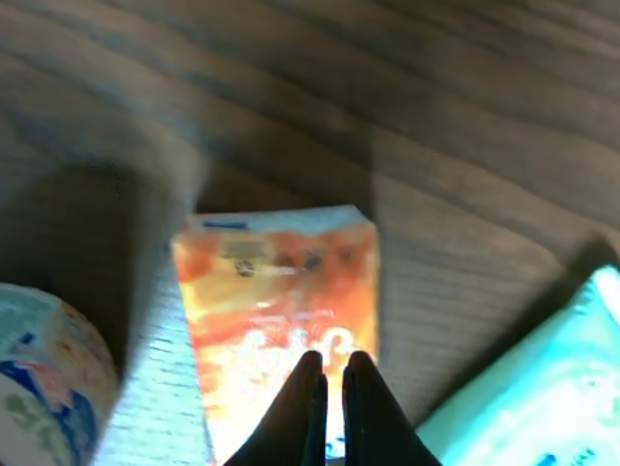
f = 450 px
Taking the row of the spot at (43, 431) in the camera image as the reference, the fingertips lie above it.
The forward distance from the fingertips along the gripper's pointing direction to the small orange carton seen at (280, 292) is 0.9 inches.
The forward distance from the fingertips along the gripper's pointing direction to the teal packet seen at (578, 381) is 1.6 inches.
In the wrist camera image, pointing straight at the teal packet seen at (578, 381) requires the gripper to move down.
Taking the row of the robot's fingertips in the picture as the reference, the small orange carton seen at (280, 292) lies above it.
